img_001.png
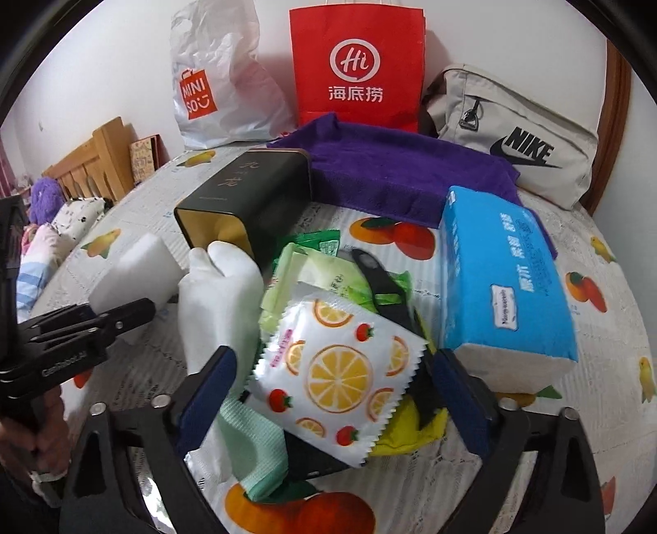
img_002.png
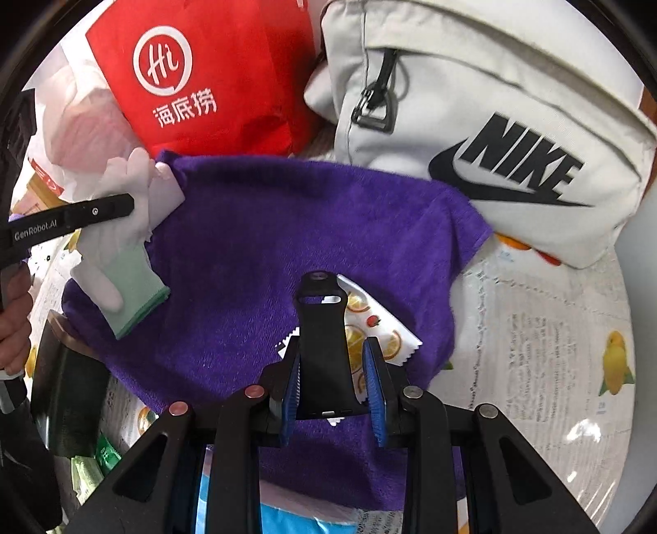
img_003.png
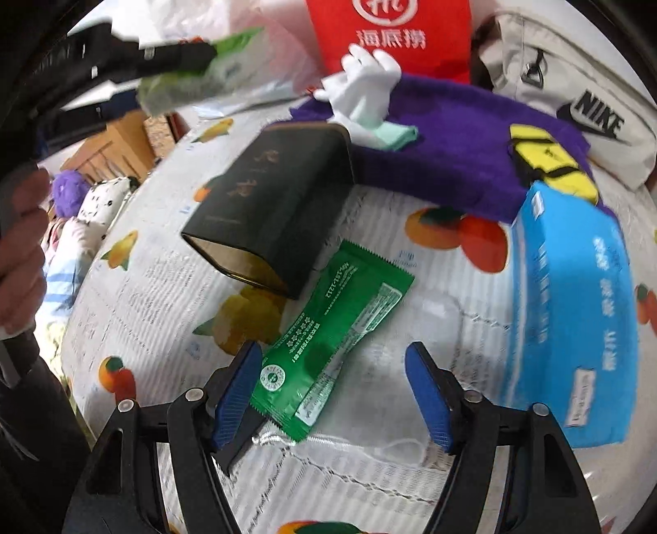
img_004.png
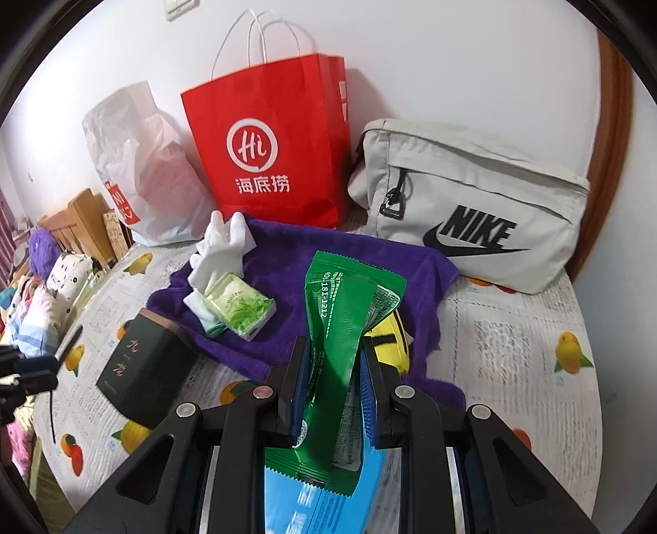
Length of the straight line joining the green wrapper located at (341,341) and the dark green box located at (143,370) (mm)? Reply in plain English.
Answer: Somewhere around 214 mm.
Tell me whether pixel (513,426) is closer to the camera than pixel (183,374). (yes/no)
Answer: yes
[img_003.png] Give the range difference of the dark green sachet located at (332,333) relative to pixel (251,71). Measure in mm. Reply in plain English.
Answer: It's 53 mm deeper.
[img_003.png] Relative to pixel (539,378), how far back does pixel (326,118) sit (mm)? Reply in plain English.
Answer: 154 mm, approximately.
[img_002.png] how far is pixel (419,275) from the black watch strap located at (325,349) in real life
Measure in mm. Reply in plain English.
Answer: It comes to 75 mm.
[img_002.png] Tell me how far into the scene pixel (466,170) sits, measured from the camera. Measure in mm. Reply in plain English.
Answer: Somewhere near 142 mm.
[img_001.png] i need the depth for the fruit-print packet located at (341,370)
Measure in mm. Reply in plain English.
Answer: The depth is 95 mm.
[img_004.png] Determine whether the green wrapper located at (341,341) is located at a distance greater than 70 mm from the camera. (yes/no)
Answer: yes
